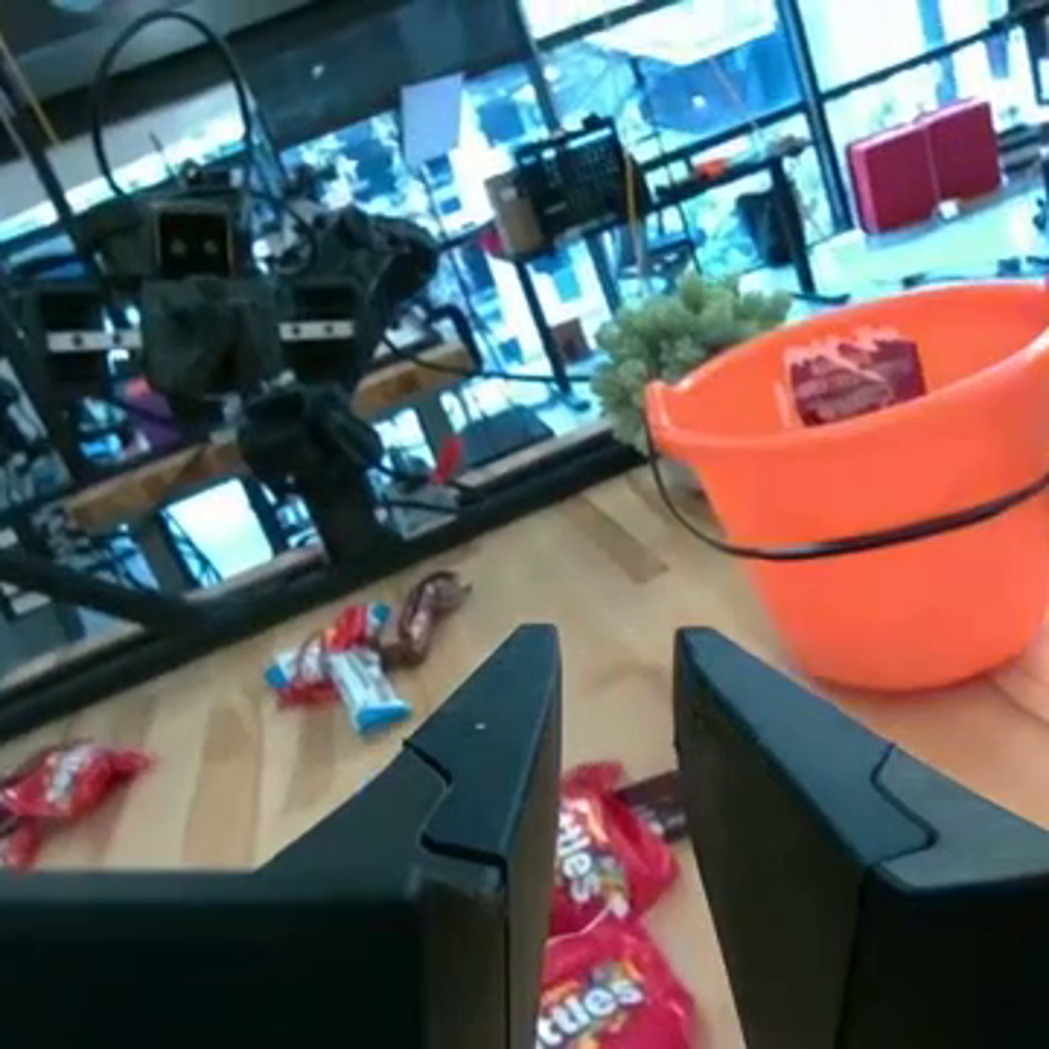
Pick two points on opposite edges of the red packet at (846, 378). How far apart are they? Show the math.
Physical size ≈ 6.0 cm
Endpoints: (791, 390), (919, 364)
Apparent size = √((919 - 791)² + (390 - 364)²) = 131 px
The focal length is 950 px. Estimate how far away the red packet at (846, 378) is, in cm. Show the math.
Distance = focal length × physical size / apparent size = 950 × 6.0 / 131 = 43.5 cm
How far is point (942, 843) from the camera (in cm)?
6.0
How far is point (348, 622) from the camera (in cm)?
60.9
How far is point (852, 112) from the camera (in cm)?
414.8
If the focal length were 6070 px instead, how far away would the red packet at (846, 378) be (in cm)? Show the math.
Distance = focal length × physical size / apparent size = 6070 × 6.0 / 131 = 278.0 cm
